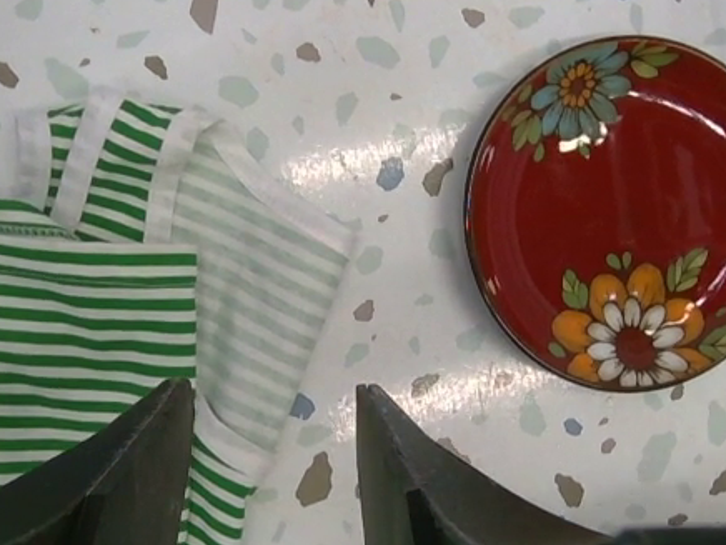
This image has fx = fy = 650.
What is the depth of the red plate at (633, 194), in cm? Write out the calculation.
Actual size ~ 15.8 cm
Edges: (631, 37), (631, 389)
Size in the image = 389 - 37 = 352 px
Distance from the camera = focal length * actual size / size in the image = 650 * 15.8 / 352 = 29.2 cm
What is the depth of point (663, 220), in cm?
30.4
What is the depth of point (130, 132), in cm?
26.1
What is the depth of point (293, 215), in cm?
27.8
